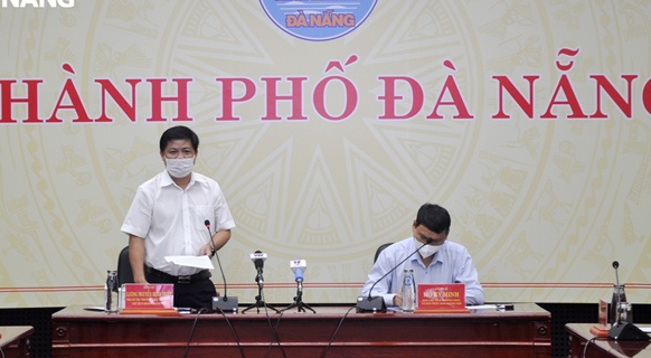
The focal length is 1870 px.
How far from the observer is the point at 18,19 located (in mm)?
9721

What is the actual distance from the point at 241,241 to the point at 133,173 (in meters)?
0.66

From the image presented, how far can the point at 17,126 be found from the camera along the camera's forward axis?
978 cm

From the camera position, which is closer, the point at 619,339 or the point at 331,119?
the point at 619,339

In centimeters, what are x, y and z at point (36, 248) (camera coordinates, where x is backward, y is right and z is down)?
(-982, -152, 37)

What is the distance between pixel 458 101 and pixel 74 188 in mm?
2053

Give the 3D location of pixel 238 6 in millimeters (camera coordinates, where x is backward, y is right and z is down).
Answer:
(-9701, -449, -895)

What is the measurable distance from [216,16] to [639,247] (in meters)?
2.50

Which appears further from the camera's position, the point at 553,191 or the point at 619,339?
the point at 553,191

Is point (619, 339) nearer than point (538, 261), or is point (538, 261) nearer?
point (619, 339)

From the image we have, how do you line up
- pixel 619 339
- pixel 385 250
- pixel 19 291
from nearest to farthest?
1. pixel 619 339
2. pixel 385 250
3. pixel 19 291

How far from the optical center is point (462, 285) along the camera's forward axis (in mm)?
7296

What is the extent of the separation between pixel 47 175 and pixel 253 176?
1077mm

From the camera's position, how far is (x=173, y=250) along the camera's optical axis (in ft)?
27.6

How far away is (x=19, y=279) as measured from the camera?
9.84 m

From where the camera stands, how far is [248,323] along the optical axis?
23.4ft

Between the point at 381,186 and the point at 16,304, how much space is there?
2.02 m

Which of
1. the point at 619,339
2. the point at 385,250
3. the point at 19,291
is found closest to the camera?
the point at 619,339

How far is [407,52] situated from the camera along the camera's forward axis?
969cm

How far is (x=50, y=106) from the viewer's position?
32.0 feet

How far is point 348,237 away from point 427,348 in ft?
8.63

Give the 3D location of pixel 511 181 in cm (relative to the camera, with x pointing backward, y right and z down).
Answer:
(-972, 97, 1)

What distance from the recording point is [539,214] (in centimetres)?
973
